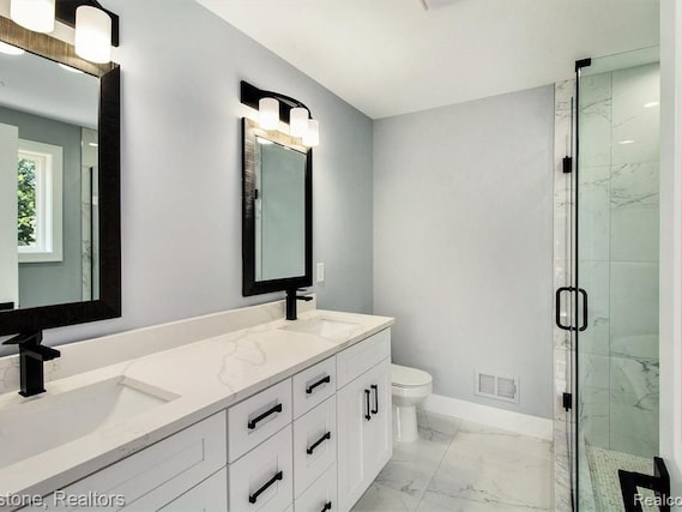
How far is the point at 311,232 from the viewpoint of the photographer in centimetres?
228

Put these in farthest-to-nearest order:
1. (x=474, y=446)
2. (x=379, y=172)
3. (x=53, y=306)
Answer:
(x=379, y=172), (x=474, y=446), (x=53, y=306)

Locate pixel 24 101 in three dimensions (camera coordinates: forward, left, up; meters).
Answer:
(1.04, 0.96, 0.47)

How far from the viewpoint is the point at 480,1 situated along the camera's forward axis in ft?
5.28

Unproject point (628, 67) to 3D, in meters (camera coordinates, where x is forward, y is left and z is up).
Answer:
(1.91, -1.48, 0.97)

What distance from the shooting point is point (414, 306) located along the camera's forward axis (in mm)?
2913

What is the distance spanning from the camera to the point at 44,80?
3.57 ft

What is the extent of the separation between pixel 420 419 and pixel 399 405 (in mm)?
514

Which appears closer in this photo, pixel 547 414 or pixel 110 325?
pixel 110 325

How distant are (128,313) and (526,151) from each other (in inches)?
102

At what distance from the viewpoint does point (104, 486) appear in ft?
2.28

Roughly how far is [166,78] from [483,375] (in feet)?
8.81

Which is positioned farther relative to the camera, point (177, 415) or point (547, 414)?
point (547, 414)

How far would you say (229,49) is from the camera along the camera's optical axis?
1.71 m

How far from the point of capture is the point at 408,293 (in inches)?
116

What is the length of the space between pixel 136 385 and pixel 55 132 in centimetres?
85

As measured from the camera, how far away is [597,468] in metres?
1.89

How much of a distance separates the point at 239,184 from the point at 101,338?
0.92 m

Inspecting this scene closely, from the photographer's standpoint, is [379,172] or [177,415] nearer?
[177,415]

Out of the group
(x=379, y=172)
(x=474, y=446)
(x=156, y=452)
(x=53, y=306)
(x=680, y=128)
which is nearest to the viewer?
(x=680, y=128)

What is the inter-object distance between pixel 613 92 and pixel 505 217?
0.90 m

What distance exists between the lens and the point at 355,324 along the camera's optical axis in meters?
1.92

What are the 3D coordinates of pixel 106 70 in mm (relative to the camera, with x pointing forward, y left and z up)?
(1220, 830, 655)
